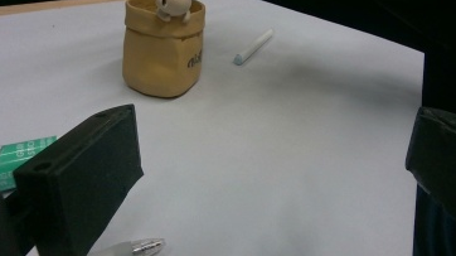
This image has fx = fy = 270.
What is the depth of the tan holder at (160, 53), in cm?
24.2
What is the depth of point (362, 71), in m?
0.405
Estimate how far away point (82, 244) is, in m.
0.062
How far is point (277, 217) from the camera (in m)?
0.175
